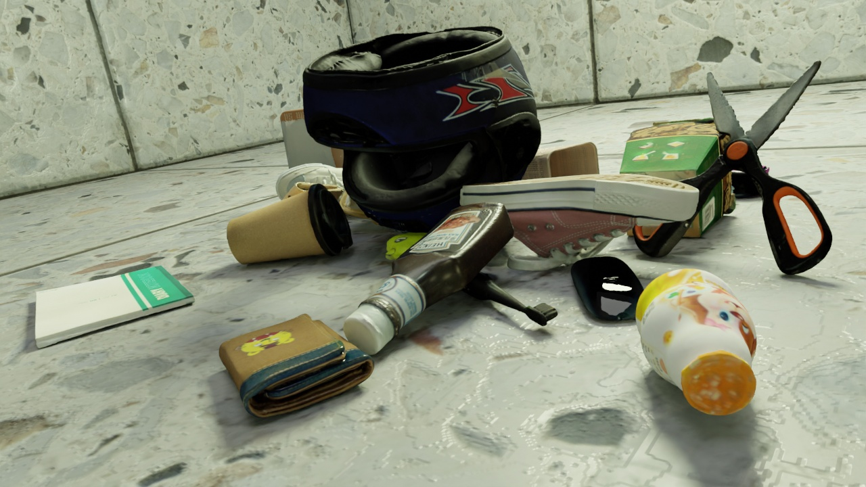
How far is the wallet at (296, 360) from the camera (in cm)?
45.7
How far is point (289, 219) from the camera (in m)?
0.738
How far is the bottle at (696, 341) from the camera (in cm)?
36.1
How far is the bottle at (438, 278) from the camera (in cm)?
53.8
